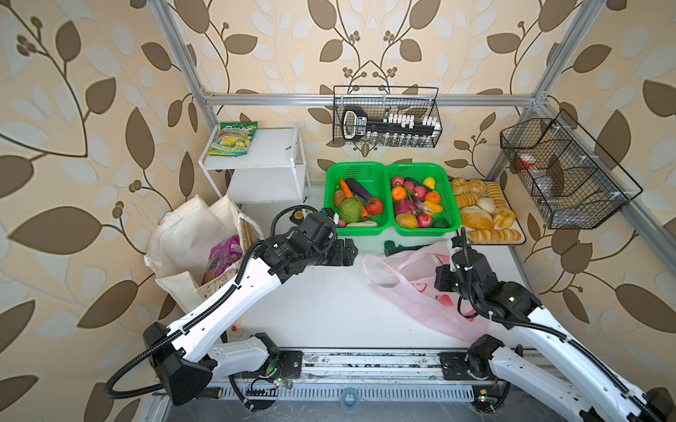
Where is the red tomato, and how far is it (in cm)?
(374, 207), 104.3 cm
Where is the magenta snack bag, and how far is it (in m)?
(219, 258), 0.841 m
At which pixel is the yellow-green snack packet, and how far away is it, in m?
(232, 140), 0.855 m
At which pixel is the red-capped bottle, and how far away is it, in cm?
(526, 161), 82.2 cm
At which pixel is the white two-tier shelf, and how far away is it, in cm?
(273, 168), 82.5 cm
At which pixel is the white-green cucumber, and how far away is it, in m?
(366, 224), 1.023 m
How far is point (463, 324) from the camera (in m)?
0.802
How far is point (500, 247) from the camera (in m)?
1.001
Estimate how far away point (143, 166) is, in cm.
69.1
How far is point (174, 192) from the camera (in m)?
0.830
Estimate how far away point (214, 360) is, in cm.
48.0
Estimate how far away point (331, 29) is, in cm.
77.9
